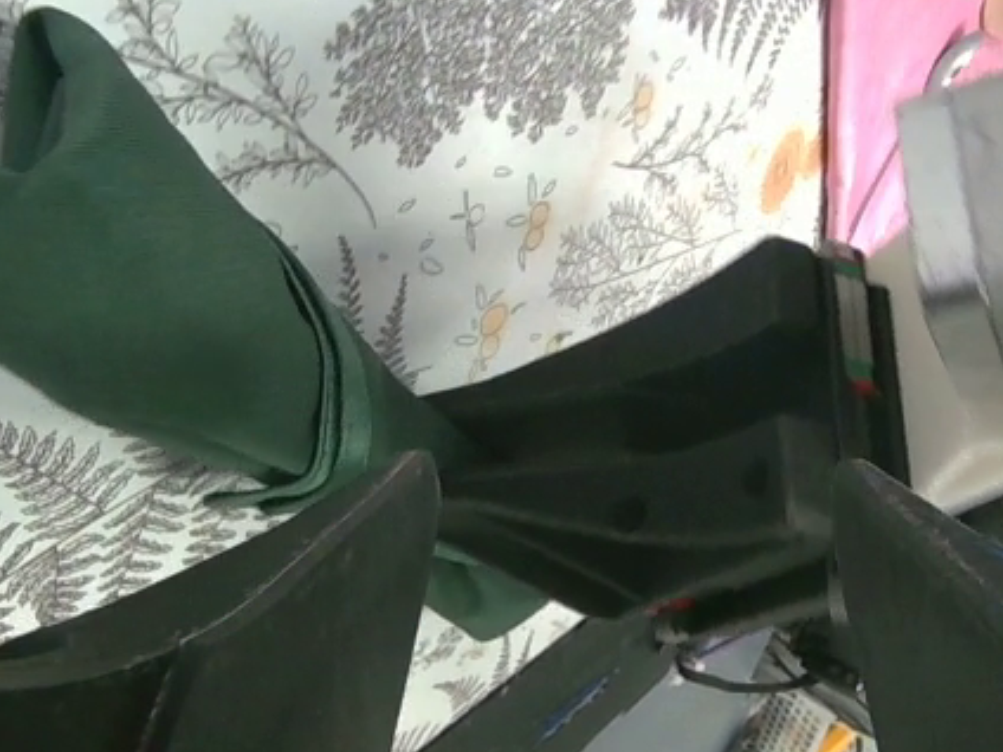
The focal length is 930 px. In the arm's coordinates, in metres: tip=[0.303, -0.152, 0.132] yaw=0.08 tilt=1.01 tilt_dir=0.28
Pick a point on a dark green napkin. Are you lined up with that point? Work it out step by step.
Dark green napkin: at (98, 263)
Where the gripper would land if lowered straight down: (314, 320)
Gap right in the picture ≈ -0.033 m
Gap up in the picture ≈ 0.032 m
Picture right, in the arm's axes = (cos(yaw), sin(yaw)) = (cos(0.08), sin(0.08)) = (0.997, 0.080)
Picture up, in the arm's axes = (-sin(yaw), cos(yaw)) = (-0.080, 0.997)
Move = gap right × picture right + gap up × picture up = -0.033 × (0.997, 0.080) + 0.032 × (-0.080, 0.997) = (-0.035, 0.029) m
Target = tip + move = (0.303, -0.152) + (-0.035, 0.029) = (0.268, -0.123) m
Distance to move = √((-0.035)² + 0.029²) = 0.045 m
Lined up (within 0.02 m)? 0.045 ≥ 0.02, so no
